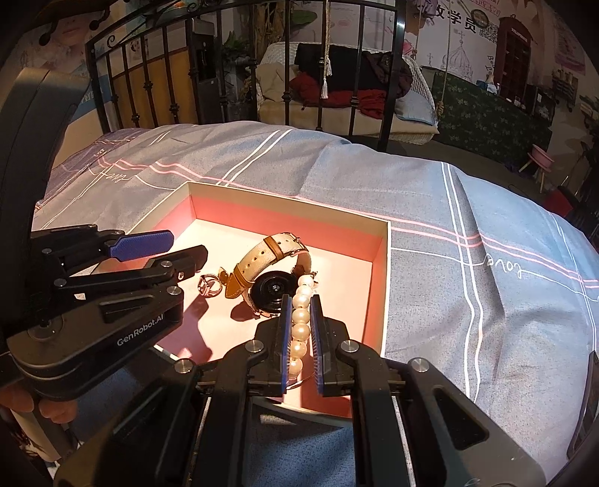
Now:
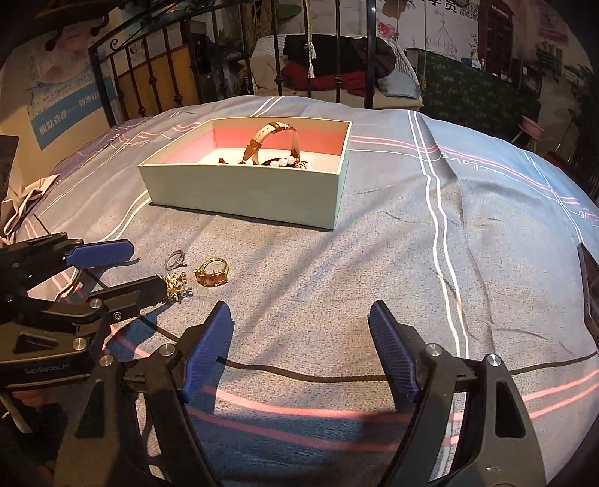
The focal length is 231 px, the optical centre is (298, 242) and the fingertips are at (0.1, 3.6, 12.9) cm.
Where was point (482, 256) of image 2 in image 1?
[501, 422]
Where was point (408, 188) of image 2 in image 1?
[450, 344]
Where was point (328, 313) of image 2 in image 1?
out of view
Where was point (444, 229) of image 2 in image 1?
[475, 396]
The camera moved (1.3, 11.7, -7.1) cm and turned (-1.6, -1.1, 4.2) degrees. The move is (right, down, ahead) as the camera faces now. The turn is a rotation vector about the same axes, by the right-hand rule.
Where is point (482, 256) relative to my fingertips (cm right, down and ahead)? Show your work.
Match in image 1: (501, 422)
Lens distortion: too large to triangulate
Depth by eye ≈ 15.0 cm
Right of the camera ≈ 15.6 cm
Down from the camera ≈ 1.2 cm
Offset = (right, down, depth) − fingertips = (15.6, 1.2, 15.0) − (0.1, 3.6, 12.9) = (15.5, -2.4, 2.1) cm
Is that point where the fingertips would close? no
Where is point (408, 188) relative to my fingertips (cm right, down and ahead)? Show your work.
Match in image 1: (450, 344)
Lens distortion: too large to triangulate
Depth by eye ≈ 21.0 cm
Right of the camera ≈ 11.1 cm
Down from the camera ≈ -5.4 cm
Offset = (right, down, depth) − fingertips = (11.1, -5.4, 21.0) − (0.1, 3.6, 12.9) = (11.0, -9.0, 8.1) cm
Is that point where the fingertips would close? no
